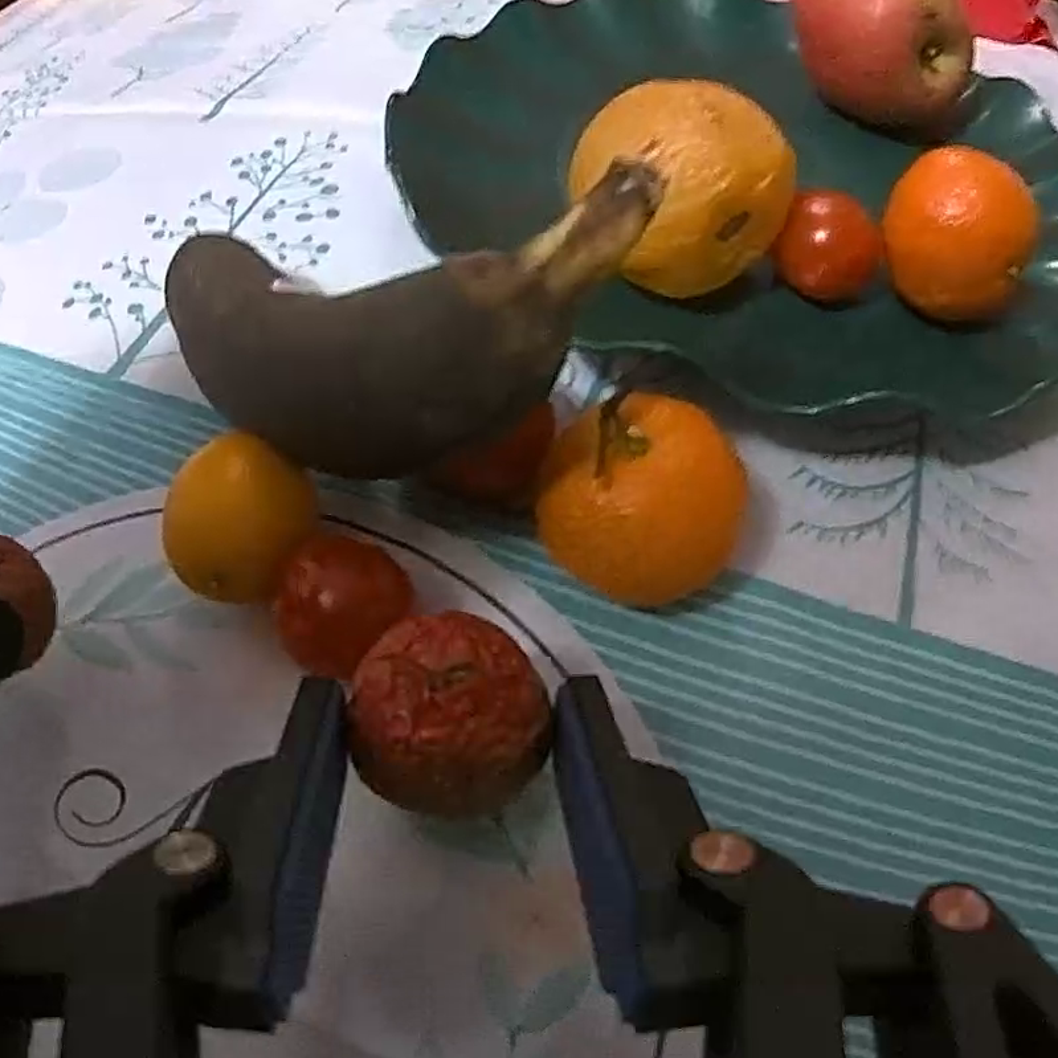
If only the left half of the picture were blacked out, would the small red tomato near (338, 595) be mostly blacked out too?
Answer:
yes
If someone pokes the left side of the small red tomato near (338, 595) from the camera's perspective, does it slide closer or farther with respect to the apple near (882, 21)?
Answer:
closer
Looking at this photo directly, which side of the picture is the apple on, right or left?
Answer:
right
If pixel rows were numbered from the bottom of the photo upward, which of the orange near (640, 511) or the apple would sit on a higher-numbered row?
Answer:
the apple
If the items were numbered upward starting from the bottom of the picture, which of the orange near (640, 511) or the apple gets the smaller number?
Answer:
the orange
